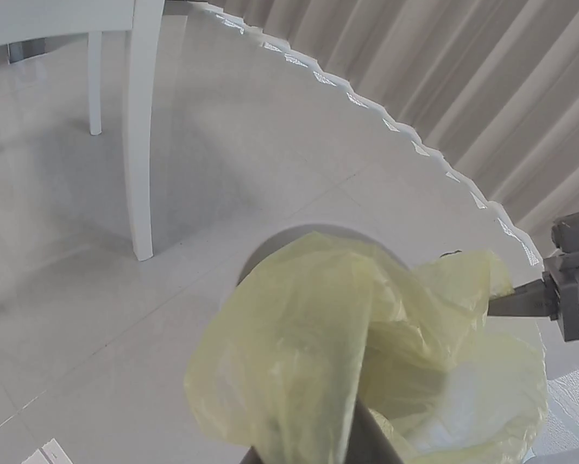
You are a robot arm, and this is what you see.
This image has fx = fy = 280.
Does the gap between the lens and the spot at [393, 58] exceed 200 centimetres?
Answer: no
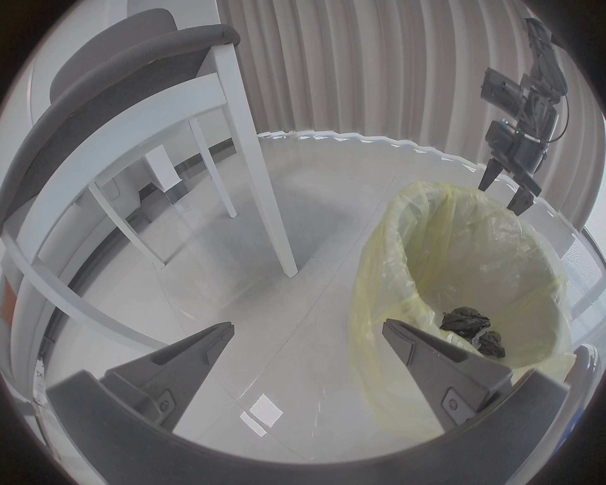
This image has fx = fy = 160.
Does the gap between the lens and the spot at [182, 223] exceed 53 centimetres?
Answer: yes
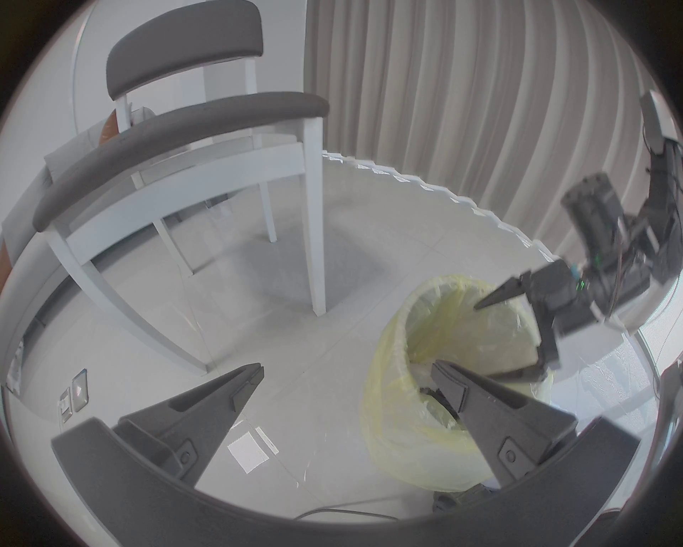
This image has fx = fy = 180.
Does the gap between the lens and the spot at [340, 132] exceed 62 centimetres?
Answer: yes
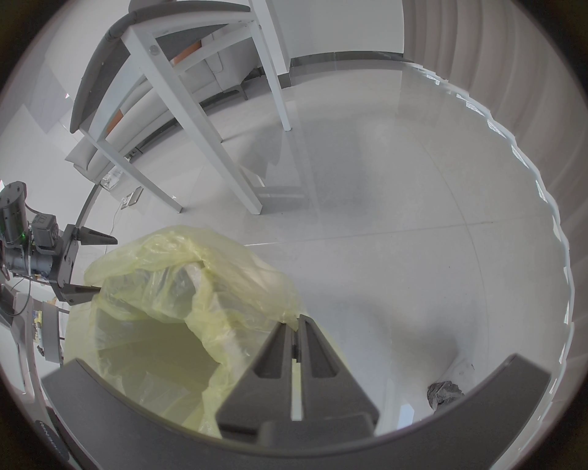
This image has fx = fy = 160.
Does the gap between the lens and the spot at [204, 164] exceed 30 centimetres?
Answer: yes
